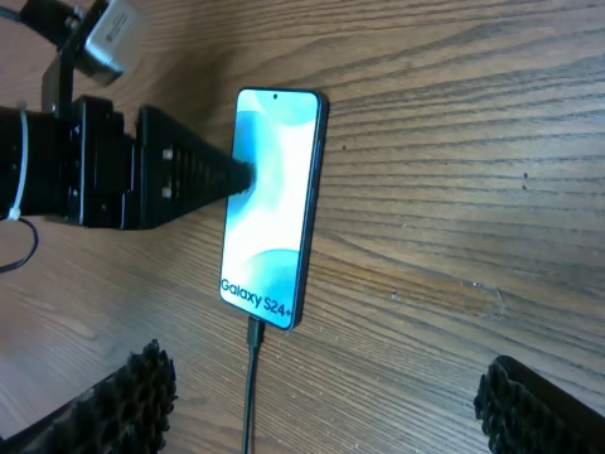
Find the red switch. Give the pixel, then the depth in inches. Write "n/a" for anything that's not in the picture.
n/a
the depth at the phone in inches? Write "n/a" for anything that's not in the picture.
approximately 11.0 in
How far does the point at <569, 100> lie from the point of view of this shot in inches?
approximately 6.9 in
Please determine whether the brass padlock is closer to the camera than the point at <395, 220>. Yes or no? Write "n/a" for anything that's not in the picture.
n/a
